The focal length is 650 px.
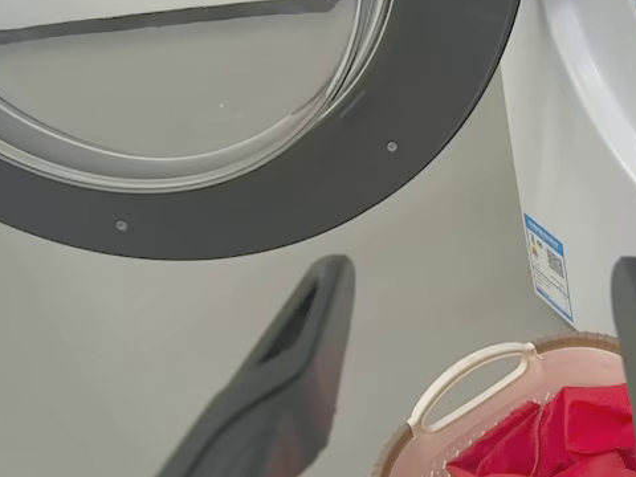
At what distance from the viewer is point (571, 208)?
48.2 cm

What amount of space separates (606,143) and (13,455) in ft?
2.081

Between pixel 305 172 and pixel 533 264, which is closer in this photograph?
pixel 305 172

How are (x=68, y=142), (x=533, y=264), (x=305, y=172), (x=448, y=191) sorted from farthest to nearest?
(x=448, y=191) → (x=533, y=264) → (x=305, y=172) → (x=68, y=142)

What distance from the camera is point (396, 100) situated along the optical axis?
41.7 centimetres

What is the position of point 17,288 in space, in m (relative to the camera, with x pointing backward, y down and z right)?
(-0.959, 0.062, -0.384)

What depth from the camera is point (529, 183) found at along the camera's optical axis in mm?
531

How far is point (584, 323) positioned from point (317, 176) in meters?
0.285

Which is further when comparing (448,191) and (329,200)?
(448,191)

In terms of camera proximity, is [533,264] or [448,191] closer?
[533,264]

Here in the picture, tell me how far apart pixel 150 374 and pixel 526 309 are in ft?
1.332

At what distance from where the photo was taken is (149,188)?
386mm

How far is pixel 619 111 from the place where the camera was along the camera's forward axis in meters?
0.392

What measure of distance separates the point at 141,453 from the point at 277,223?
32.0cm

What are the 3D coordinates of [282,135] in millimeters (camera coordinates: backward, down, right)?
(-367, -57, -18)

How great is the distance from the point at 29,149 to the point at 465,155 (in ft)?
2.107

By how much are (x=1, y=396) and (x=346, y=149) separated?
1.780 feet

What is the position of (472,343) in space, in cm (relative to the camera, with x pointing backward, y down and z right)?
(-64.1, 10.6, 15.5)

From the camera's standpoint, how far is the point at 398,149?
0.445m

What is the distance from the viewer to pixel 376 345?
2.223ft

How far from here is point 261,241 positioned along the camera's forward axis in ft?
1.624

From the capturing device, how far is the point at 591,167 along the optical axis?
42.8 cm

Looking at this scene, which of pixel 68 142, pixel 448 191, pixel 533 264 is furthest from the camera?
pixel 448 191
